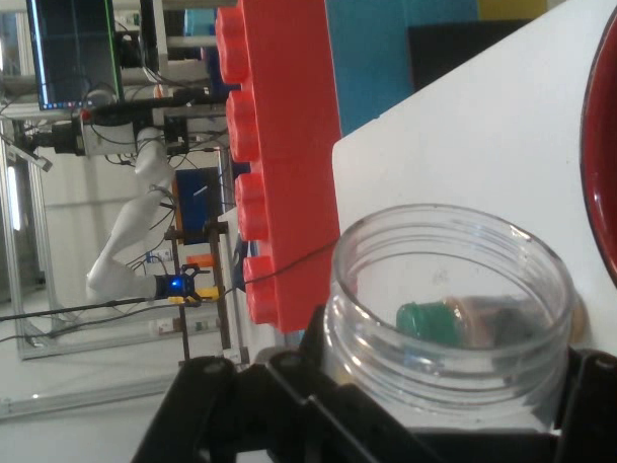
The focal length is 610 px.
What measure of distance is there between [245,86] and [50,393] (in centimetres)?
189.7

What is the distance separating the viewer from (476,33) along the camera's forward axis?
1.025 metres

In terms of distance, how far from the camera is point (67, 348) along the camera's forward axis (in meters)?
3.313

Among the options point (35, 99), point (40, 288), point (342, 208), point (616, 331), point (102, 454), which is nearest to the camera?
point (616, 331)

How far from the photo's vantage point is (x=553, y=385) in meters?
0.136

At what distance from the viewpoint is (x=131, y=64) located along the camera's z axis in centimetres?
232.4

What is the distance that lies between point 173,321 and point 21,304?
63.09 inches

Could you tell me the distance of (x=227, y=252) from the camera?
218.3 centimetres

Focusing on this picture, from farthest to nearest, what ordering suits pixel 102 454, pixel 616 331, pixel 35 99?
pixel 35 99 > pixel 102 454 > pixel 616 331

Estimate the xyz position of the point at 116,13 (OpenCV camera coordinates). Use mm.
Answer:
(-731, -829, 2345)

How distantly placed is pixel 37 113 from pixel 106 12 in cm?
51.6

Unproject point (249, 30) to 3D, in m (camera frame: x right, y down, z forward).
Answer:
(-0.095, -0.327, 0.999)

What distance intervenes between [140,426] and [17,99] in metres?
1.939

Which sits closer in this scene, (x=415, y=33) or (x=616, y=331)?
(x=616, y=331)

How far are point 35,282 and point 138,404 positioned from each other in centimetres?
186.8

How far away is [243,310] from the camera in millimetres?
1935

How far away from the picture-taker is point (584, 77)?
0.327 m

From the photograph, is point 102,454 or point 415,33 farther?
point 102,454

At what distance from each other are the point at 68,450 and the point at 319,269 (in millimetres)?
1362

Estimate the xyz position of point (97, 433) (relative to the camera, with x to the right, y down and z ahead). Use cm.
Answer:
(-69.7, 66.8, 205.5)

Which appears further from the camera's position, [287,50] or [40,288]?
[40,288]

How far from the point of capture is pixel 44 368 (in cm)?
298.5

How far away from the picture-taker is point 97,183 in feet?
13.485
